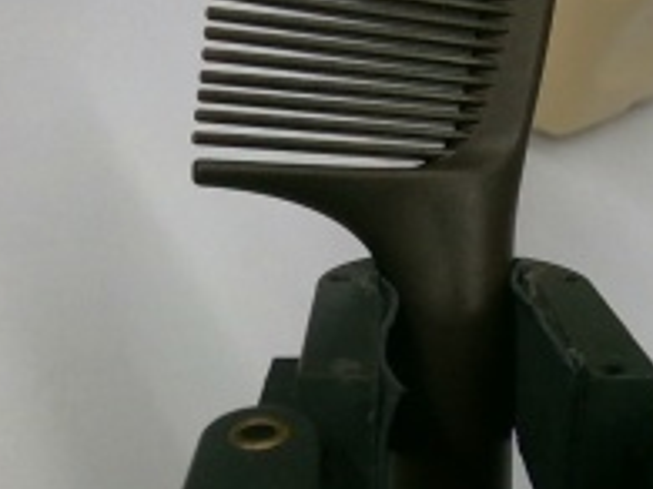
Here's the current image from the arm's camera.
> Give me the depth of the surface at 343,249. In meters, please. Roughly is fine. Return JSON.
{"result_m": 0.23}
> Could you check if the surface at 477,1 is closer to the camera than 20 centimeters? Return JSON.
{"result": true}
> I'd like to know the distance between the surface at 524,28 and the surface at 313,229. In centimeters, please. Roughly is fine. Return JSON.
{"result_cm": 15}
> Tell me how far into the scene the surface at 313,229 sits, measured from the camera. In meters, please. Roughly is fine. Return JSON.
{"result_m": 0.23}
